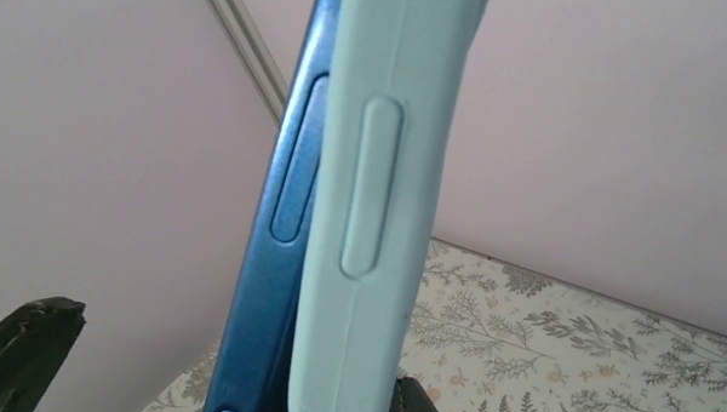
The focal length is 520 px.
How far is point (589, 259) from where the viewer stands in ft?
1.611

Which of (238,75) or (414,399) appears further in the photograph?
(238,75)

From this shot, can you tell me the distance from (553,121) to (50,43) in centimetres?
50.2

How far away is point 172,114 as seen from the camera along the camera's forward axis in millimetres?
632

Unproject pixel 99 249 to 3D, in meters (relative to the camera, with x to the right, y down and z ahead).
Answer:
(-0.314, 0.051, 0.609)

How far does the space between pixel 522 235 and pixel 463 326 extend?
111 mm

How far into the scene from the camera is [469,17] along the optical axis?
4.8 centimetres

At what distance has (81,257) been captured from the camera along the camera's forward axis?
597 mm

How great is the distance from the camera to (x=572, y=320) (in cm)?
48.9

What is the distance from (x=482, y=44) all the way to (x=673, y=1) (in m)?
0.140

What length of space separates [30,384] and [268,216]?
0.073 meters

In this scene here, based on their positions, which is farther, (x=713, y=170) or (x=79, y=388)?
(x=79, y=388)

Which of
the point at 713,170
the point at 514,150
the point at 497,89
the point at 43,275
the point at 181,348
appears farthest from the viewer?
the point at 181,348

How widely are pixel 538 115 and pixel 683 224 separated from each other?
0.438 ft

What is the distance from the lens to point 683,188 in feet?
1.202

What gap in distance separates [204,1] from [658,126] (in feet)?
1.694

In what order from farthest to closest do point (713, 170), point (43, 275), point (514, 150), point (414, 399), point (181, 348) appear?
point (181, 348) → point (43, 275) → point (514, 150) → point (713, 170) → point (414, 399)

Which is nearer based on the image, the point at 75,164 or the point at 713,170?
the point at 713,170

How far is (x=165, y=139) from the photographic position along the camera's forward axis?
2.074 ft

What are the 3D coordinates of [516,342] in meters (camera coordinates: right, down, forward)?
(0.146, 0.130, 0.493)

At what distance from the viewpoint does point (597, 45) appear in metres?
0.341

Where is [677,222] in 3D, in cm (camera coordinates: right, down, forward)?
(23.3, 1.2, 38.8)

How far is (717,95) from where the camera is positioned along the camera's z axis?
1.012ft
